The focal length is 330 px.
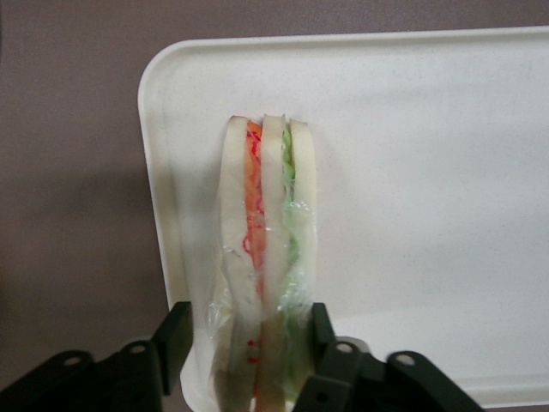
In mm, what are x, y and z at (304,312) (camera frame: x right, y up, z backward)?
(11, -43, -140)

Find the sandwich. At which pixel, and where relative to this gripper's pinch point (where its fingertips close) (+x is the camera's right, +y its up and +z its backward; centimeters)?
[266,266], offset (0.8, 2.9, 2.2)

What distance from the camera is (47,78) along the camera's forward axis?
190 mm

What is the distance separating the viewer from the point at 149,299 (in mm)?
230

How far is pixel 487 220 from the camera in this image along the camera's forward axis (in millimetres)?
220

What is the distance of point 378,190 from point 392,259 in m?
0.049

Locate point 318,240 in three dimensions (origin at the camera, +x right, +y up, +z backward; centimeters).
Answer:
(2.8, -2.0, -22.0)

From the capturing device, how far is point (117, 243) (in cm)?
21.8

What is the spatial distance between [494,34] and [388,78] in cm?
6.3

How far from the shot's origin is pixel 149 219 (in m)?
0.215

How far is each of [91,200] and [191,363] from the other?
0.134m

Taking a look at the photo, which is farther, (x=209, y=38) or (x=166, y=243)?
(x=166, y=243)

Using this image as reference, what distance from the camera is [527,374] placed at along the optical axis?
0.255 metres

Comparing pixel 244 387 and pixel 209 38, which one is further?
pixel 209 38

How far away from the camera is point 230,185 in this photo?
15.5cm

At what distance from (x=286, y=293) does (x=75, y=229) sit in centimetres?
15.6

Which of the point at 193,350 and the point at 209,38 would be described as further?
the point at 193,350

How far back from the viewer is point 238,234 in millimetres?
145
